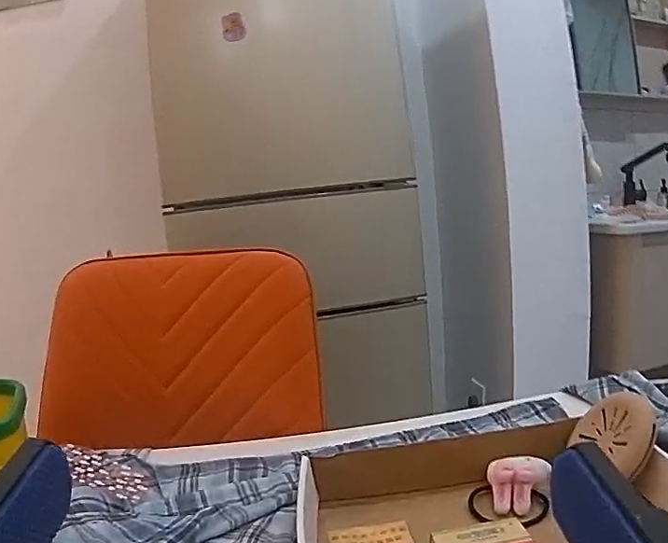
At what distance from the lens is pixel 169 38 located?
1046 mm

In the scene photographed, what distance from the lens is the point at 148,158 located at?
1.544 metres

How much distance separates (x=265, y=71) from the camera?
1091 mm

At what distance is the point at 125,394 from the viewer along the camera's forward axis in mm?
621

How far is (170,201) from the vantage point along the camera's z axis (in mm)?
1084

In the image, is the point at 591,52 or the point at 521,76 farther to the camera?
the point at 591,52

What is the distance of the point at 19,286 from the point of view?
1.505 metres

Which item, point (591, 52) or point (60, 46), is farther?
point (591, 52)

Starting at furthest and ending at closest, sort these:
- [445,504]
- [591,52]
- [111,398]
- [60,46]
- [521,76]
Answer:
[591,52], [60,46], [521,76], [111,398], [445,504]

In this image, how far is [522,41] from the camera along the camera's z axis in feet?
4.193

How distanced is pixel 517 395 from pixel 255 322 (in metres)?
0.988

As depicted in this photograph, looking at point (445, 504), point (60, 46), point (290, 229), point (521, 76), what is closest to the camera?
point (445, 504)

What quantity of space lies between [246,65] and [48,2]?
0.848 meters

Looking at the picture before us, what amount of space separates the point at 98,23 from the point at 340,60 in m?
0.831

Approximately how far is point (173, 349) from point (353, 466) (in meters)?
0.292

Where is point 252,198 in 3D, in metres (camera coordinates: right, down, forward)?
(-0.160, -0.144, 1.115)

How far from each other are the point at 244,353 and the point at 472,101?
1.082 m

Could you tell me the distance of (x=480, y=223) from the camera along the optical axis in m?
1.478

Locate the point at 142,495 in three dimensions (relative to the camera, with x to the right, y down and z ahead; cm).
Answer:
(-15.1, 17.9, 41.4)

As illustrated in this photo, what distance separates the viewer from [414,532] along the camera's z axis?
0.351 metres

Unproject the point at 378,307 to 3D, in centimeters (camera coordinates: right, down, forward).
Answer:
(9.2, 7.4, 118.8)

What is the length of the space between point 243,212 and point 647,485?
2.984 feet
